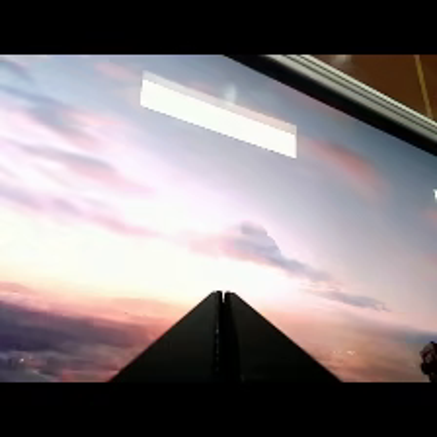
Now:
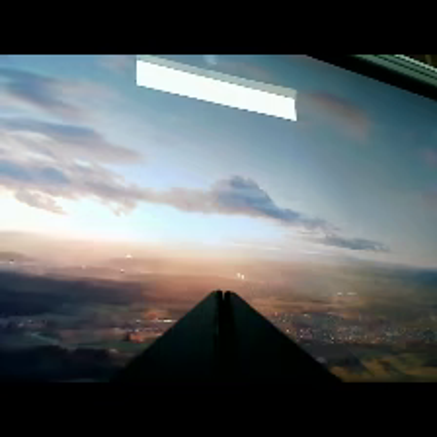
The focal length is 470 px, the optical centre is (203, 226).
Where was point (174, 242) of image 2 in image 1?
[180, 286]
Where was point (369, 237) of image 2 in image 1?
[372, 294]
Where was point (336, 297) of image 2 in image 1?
[336, 355]
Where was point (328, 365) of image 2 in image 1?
hidden
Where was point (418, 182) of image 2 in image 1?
[421, 243]
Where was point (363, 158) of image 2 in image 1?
[370, 215]
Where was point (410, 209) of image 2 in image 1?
[412, 270]
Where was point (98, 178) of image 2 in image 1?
[110, 213]
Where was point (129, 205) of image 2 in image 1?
[136, 245]
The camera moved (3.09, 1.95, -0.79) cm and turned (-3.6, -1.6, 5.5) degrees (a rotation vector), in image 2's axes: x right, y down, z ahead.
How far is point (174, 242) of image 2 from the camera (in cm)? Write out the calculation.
Match in image 1: (180, 286)
Lens distortion: small
With the camera's turn undone = (180, 286) rotated by (3.6, 1.6, -5.5) degrees = (198, 257)
Parallax in x = 198 - 174 = 24 px
Pixels from centre = 198 - 203 = -5 px
Depth = (focal length · move right - pixels from centre · move ahead) / parallax = (470 · 3.09 - (-5) · (-0.79)) / 24 = (1452.3 - 3.95) / 24 = 1448.35 / 24 = 60.3 cm
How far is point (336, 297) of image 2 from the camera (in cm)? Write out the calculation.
Match in image 1: (336, 355)
Lens distortion: small
With the camera's turn undone = (336, 355) rotated by (3.6, 1.6, -5.5) degrees = (359, 311)
Parallax in x = 359 - 336 = 23 px
Pixels from centre = 359 - 203 = 156 px
Depth = (focal length · move right - pixels from centre · move ahead) / parallax = (470 · 3.09 - 156 · (-0.79)) / 23 = (1452.3 - (-123.24)) / 23 = 1575.54 / 23 = 68.5 cm
